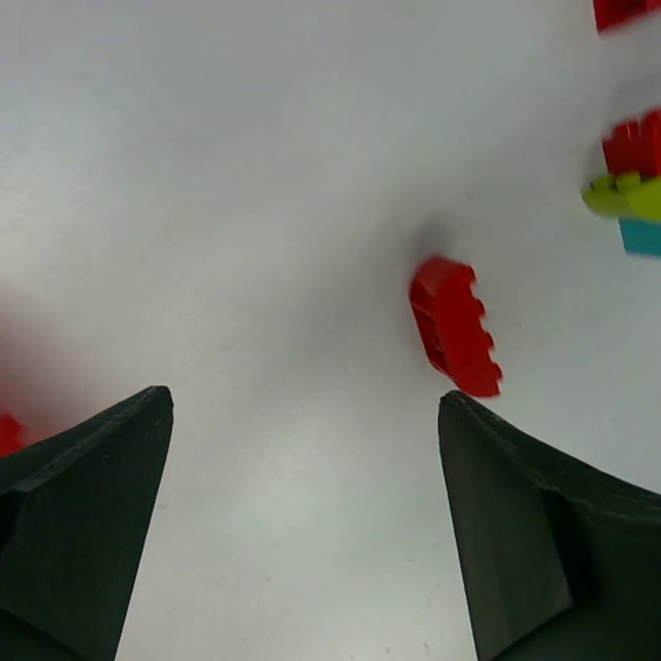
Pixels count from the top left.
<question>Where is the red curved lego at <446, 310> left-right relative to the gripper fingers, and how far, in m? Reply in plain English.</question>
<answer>To be in line with the red curved lego at <446, 310>, the fingertips should slide 0.057 m to the right.</answer>
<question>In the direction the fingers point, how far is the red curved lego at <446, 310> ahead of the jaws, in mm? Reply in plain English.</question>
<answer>In the gripper's forward direction, the gap from the tips to the red curved lego at <446, 310> measures 70 mm.</answer>
